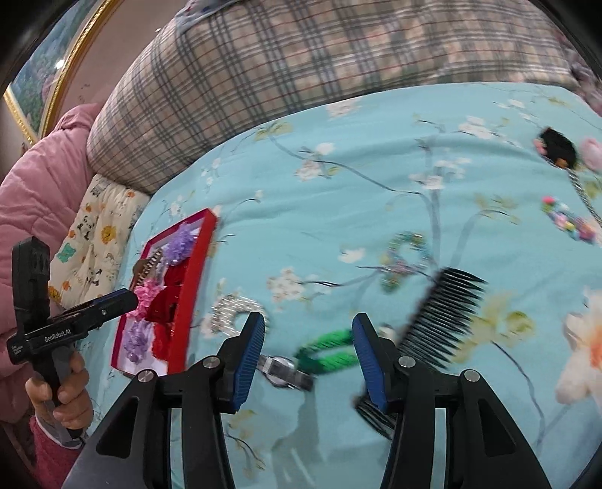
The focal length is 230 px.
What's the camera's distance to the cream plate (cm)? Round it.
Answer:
Not in frame.
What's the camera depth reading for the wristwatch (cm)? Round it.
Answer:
20 cm.
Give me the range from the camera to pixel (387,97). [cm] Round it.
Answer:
31 cm.
